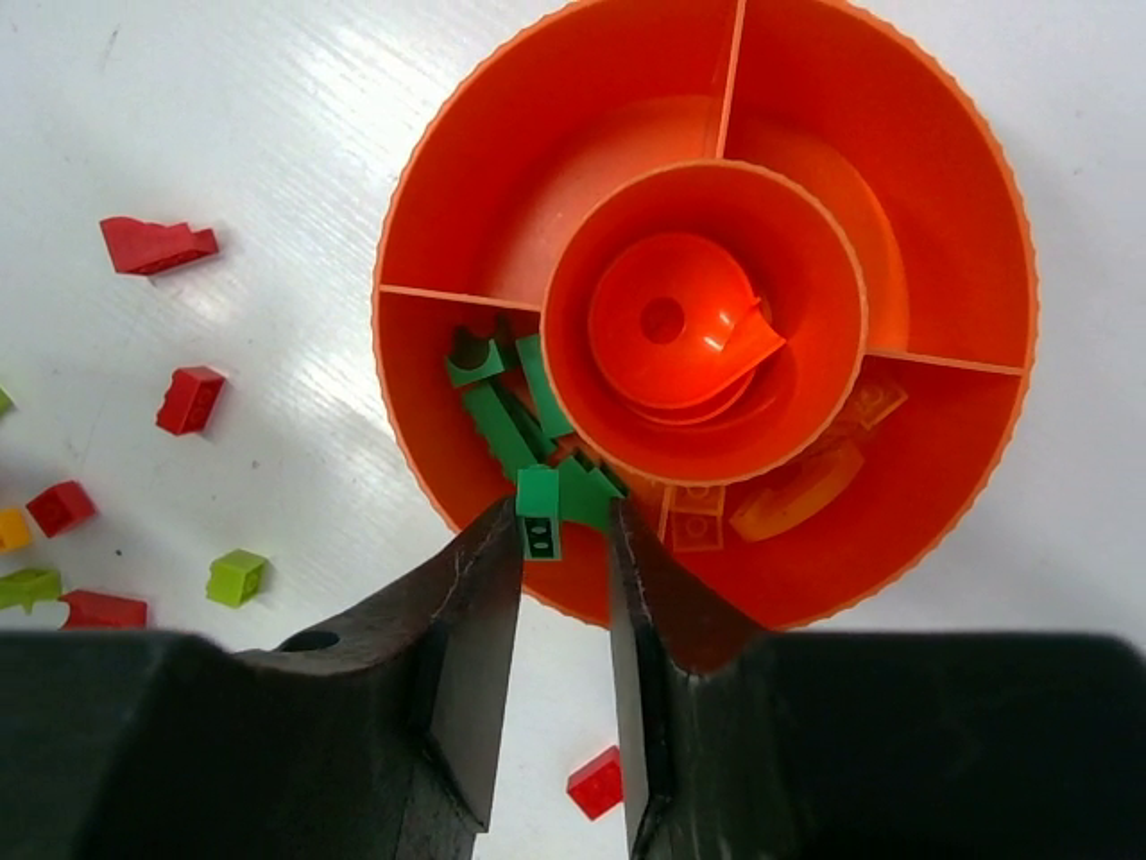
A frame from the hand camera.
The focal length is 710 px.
breadth of the small green lego near (237,574): 2 cm
measured distance the round orange plastic bowl near (778,144) to the small dark green plastic brick near (550,425): 11 cm
